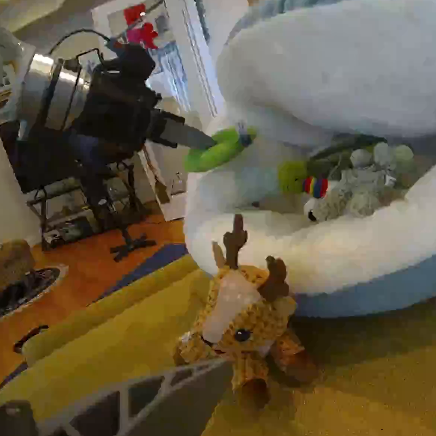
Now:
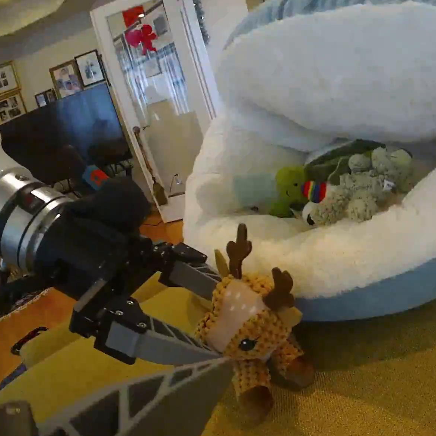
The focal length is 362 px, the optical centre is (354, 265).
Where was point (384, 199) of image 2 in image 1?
[386, 194]
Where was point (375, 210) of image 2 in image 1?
[377, 205]
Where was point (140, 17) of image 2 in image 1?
[142, 15]
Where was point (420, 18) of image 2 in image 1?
[422, 11]
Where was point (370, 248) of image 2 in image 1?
[372, 243]
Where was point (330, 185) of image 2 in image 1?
[331, 181]
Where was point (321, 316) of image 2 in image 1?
[323, 313]
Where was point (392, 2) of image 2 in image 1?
out of view
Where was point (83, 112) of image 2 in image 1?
hidden
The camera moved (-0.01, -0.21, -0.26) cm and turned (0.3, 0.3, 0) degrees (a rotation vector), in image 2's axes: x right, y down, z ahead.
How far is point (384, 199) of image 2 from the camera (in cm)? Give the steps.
Match in image 1: (386, 194)
Lens distortion: small
With the camera's turn undone = (386, 194) rotated by (-0.3, -0.3, 0) degrees = (384, 196)
Parallax in y = 196 − 199 = -3 px, too small to triangulate
Depth ≈ 37.8 cm
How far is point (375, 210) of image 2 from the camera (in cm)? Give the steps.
Match in image 1: (377, 205)
Lens distortion: small
With the camera's turn undone = (377, 205) rotated by (-0.3, -0.3, 0) degrees = (375, 207)
Parallax in y = 207 − 210 = -3 px, too small to triangulate
Depth ≈ 34.4 cm
